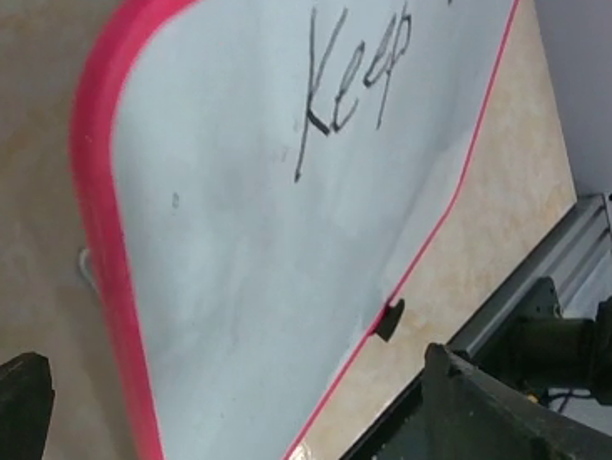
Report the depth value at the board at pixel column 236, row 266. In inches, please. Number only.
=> 7.4
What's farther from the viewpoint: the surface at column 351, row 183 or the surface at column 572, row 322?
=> surface at column 572, row 322
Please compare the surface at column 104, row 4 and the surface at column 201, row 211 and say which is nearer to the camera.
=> surface at column 201, row 211
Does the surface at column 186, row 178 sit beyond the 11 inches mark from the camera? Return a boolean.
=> False
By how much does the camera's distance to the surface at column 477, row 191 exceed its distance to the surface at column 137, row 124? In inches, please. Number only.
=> 18.9
